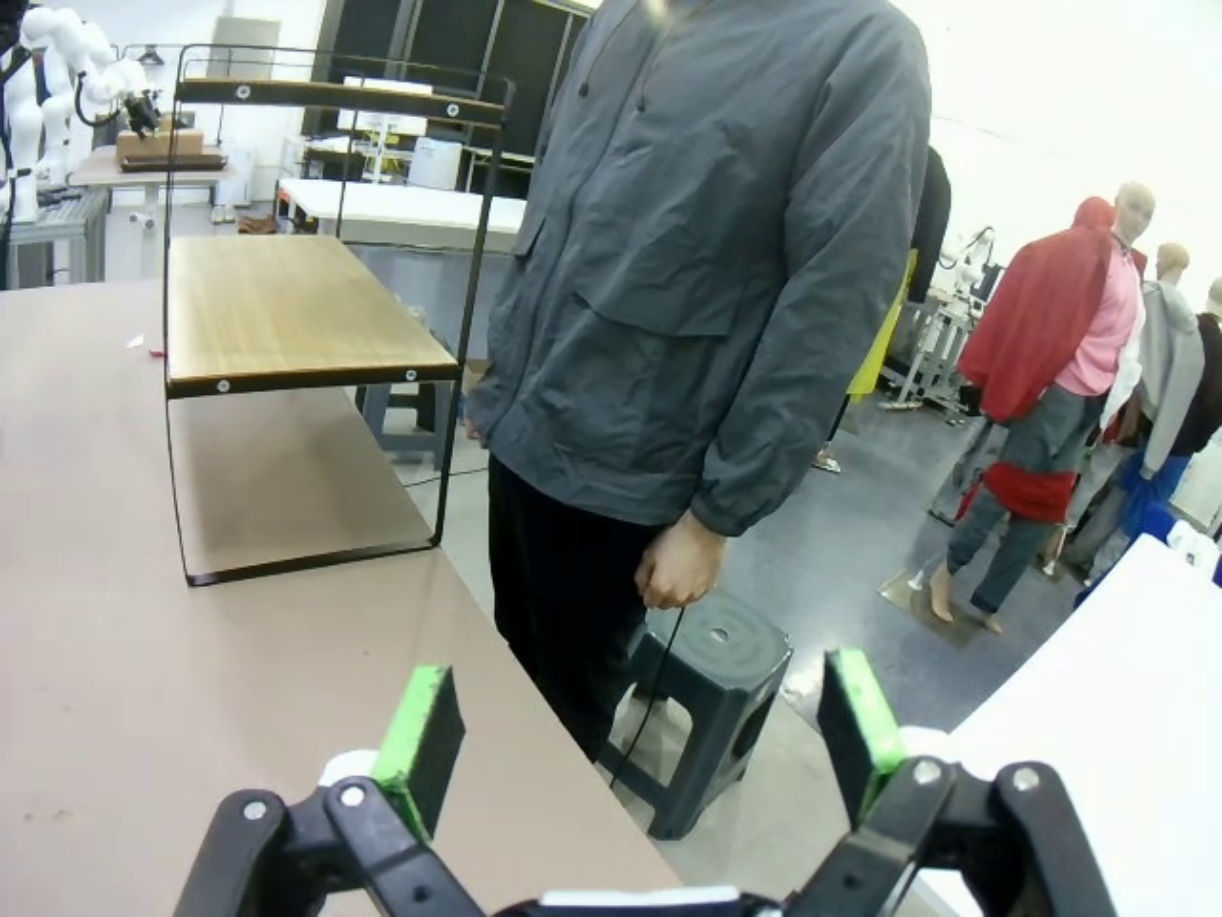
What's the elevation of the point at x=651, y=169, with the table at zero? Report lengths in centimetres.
32.1 cm
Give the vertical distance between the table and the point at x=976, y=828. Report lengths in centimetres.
27.4 cm
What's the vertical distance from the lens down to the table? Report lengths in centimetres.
34.4 cm
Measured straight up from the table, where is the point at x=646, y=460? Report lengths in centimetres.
5.1 cm
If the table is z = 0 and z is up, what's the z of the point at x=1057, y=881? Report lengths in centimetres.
28.2 cm
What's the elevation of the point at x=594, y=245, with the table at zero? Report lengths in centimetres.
23.7 cm
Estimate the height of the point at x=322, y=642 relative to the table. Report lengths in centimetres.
0.0 cm
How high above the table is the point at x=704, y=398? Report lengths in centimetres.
13.1 cm
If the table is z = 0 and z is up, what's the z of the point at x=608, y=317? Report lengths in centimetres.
17.9 cm
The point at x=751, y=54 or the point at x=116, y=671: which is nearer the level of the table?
the point at x=116, y=671
